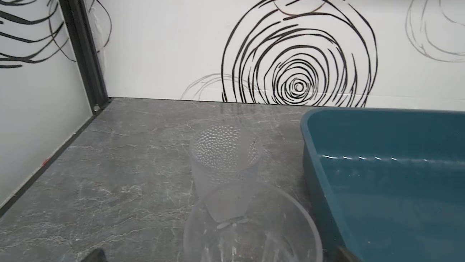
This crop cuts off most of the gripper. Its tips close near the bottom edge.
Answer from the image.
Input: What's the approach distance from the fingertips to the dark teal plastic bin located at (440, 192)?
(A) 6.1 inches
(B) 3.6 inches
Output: (A) 6.1 inches
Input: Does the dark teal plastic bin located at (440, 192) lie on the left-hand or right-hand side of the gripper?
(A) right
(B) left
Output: (A) right
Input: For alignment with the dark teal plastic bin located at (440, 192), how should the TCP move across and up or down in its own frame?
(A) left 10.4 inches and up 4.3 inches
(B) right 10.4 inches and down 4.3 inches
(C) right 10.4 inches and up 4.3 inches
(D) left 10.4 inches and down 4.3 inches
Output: (B) right 10.4 inches and down 4.3 inches
